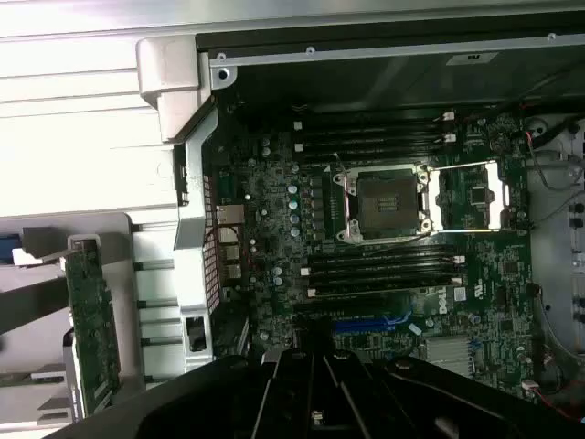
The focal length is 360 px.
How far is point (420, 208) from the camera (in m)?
0.348
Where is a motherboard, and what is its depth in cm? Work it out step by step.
Position in the image: (380, 224)
Edges: (368, 112), (370, 356)
Size in pixels = sqrt((370 - 368)^2 + (356 - 112)^2) = 244 px
Physical size: about 23.9 cm
Depth = focal length * physical size / size in pixels = 360 * 23.9 / 244 = 35.3 cm
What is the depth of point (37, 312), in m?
0.307
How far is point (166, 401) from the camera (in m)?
0.081
